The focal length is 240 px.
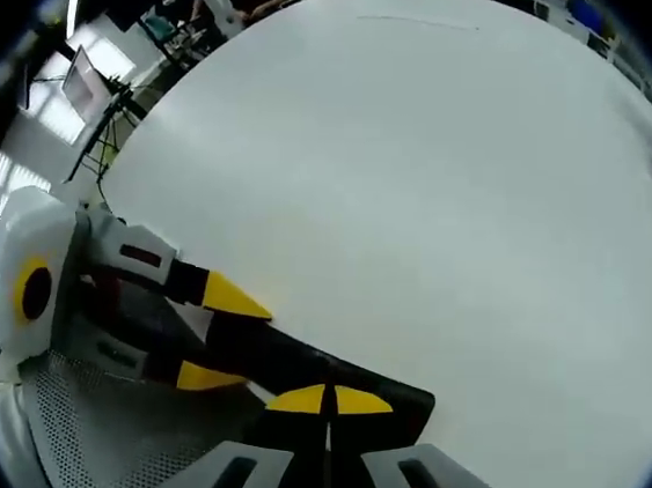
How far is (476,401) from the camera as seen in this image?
0.330ft

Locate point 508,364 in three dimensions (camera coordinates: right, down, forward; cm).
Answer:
(11.0, 6.9, 10.2)

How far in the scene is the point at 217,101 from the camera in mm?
315

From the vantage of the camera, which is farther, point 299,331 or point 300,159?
point 300,159

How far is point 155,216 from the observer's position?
0.250m

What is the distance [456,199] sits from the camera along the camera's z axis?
149 mm

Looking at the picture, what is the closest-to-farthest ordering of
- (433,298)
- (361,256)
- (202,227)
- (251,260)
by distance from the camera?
1. (433,298)
2. (361,256)
3. (251,260)
4. (202,227)

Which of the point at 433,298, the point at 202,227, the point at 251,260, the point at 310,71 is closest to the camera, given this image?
the point at 433,298

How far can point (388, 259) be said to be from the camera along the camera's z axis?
149mm

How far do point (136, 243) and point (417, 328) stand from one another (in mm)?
161

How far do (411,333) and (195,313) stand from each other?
0.159 metres

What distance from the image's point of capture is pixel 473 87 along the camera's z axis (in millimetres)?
185

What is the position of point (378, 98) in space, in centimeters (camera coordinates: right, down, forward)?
(5.0, -14.5, 20.7)

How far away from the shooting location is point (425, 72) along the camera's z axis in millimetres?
210

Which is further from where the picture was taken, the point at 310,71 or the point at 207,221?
the point at 310,71

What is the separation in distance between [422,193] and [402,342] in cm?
10.0

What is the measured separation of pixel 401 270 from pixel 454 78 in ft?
0.754

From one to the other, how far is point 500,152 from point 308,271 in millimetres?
181

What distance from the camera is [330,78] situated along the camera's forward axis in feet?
0.803

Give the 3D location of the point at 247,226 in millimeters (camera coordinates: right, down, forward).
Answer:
(-64, -15, 192)

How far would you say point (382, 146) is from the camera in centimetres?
18.3

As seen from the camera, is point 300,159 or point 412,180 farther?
point 300,159

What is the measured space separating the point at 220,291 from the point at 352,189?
11.4cm
